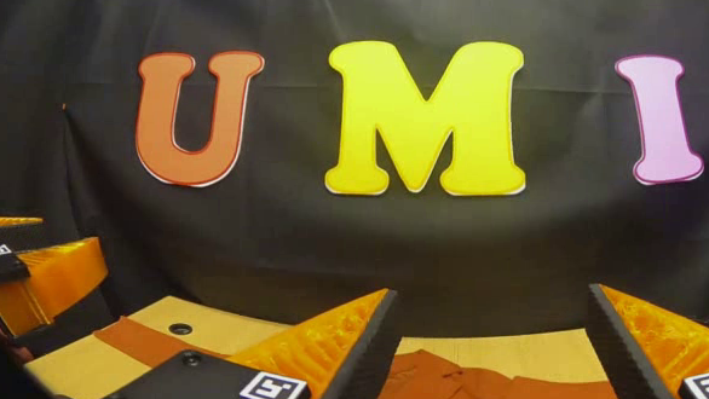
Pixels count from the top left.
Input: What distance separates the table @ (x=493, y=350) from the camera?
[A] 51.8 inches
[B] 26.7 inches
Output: B
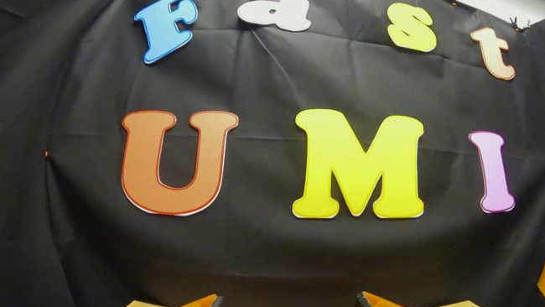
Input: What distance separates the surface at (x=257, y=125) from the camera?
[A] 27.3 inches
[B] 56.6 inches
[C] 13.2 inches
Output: A
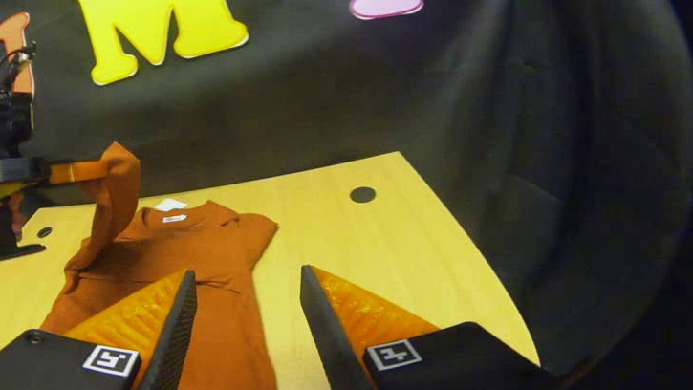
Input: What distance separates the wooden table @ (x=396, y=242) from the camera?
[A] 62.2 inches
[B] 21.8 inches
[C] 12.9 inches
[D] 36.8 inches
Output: B
